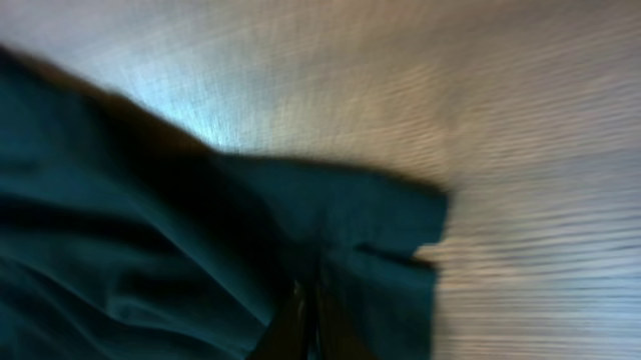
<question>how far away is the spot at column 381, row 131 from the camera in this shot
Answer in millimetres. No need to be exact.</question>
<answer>The spot at column 381, row 131 is at a depth of 137mm.</answer>
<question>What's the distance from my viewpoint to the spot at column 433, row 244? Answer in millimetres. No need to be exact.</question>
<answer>The picture puts the spot at column 433, row 244 at a depth of 143mm.</answer>
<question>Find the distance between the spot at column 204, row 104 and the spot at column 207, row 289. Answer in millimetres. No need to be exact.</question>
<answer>A straight line from the spot at column 204, row 104 to the spot at column 207, row 289 would be 100mm long.</answer>
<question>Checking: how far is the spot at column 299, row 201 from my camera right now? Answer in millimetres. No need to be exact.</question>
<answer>The spot at column 299, row 201 sits 153mm from the camera.</answer>
